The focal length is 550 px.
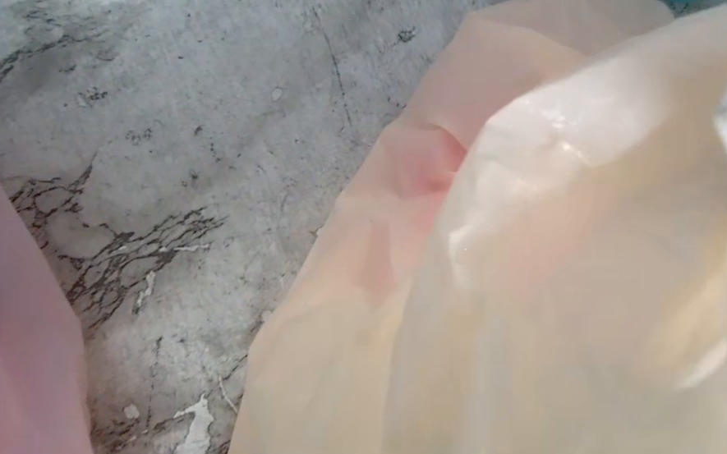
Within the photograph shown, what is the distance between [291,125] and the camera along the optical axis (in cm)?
23.9

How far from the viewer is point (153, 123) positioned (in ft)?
0.788

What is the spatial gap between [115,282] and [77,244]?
0.021 m

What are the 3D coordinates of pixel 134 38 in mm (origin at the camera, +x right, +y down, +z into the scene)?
(-93, -75, 242)

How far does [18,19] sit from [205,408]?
167 mm

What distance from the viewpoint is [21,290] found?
192 mm

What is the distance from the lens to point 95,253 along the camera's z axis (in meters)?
0.238

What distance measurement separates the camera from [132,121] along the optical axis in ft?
0.790

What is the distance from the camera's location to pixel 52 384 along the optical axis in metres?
0.185

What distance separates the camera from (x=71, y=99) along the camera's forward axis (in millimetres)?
242

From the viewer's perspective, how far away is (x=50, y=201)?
0.786 feet

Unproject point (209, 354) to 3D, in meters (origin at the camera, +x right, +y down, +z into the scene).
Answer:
(-0.057, 0.045, 0.235)

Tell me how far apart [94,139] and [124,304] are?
0.208 ft

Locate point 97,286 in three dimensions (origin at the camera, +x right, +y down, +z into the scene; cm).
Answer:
(-10.0, 2.0, 23.8)

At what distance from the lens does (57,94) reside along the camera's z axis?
0.794 feet
